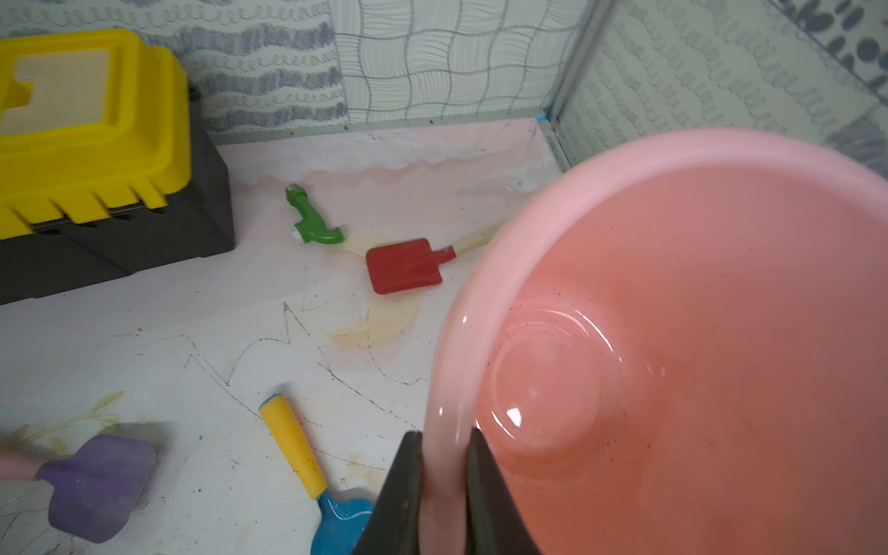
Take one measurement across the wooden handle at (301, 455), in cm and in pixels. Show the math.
Actual span ≈ 10.1 cm
Edges: (269, 399), (322, 492)
Span in the image = sqrt((322 - 269)^2 + (492 - 399)^2) = 107 px
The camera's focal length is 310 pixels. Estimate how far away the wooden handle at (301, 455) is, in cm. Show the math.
Distance = focal length * actual span / span in the image = 310 * 10.1 / 107 = 29.3 cm
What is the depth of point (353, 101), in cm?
51.5
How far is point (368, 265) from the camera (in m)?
0.403
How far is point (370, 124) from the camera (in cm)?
55.3
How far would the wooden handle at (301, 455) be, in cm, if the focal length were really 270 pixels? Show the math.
Distance = focal length * actual span / span in the image = 270 * 10.1 / 107 = 25.5 cm
